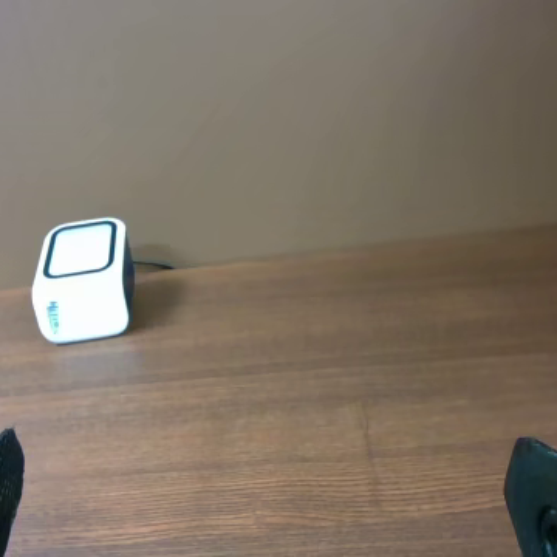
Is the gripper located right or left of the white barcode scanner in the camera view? Right.
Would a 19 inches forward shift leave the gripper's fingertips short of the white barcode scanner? No.
